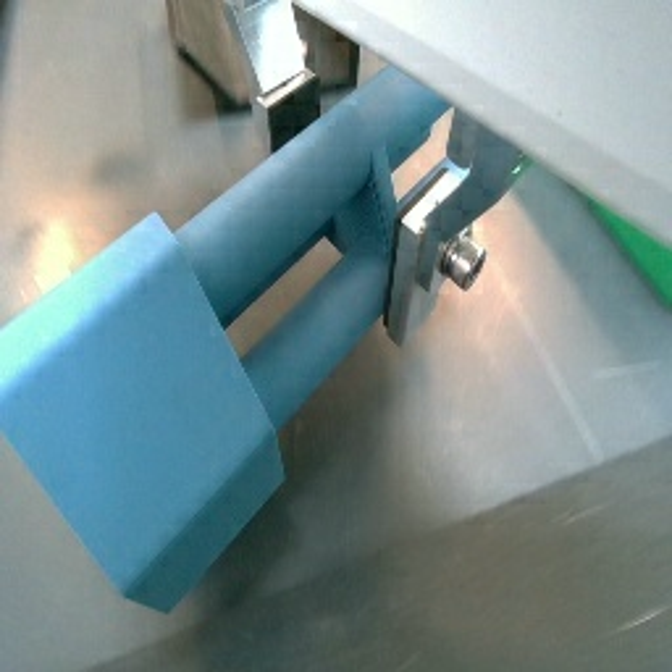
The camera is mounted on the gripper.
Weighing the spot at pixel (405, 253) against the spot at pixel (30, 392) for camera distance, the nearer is the spot at pixel (30, 392).
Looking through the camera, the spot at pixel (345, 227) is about 0.152 metres away.
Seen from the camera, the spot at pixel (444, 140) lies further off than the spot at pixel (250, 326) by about 0.058 metres.
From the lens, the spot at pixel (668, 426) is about 0.158 metres away.
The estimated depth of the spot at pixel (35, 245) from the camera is 0.199 metres.
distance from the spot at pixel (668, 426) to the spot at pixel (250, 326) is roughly 0.170 metres
